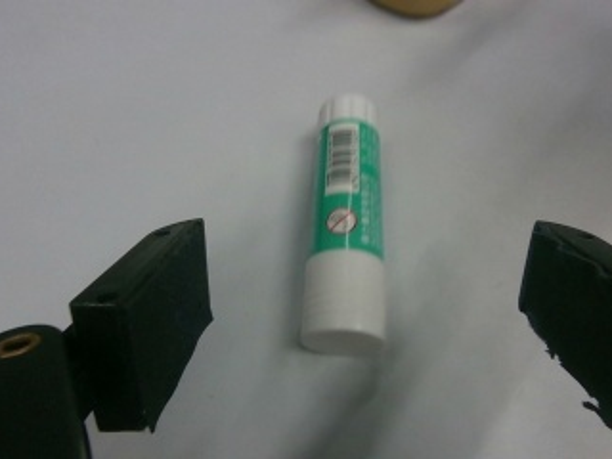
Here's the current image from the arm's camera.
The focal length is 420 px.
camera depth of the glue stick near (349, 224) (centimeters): 12.9
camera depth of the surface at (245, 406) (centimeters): 12.3
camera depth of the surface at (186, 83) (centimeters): 19.6
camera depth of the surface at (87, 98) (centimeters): 18.8
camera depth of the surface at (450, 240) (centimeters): 15.5
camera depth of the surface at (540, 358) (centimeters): 13.2
